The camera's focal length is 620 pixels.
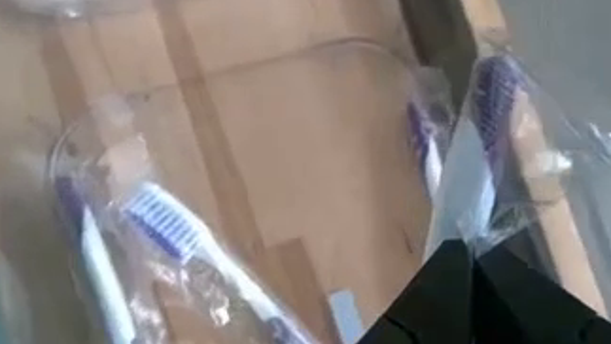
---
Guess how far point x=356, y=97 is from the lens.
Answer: 24.1 centimeters
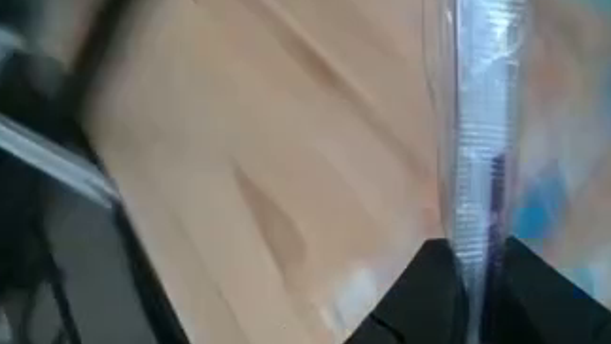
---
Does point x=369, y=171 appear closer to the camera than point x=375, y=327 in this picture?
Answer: Nope
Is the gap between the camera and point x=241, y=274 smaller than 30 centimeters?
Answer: Nope
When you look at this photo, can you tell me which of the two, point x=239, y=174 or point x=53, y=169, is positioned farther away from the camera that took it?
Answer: Point x=53, y=169
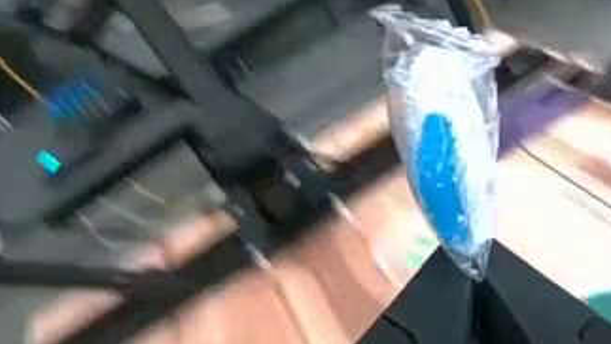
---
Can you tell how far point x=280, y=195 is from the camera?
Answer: 72.0 centimeters
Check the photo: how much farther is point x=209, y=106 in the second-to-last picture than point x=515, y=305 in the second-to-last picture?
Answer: 43.1 centimeters
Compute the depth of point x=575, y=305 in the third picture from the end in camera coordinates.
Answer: 7.3 centimeters
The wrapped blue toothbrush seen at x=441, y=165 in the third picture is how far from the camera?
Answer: 9.0 centimeters
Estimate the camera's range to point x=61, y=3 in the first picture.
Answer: 23.4 centimeters
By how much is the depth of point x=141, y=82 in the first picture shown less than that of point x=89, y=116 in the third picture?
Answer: 98.9 centimeters
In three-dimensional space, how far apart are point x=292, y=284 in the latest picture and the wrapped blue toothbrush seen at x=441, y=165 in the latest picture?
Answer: 58.4 centimeters
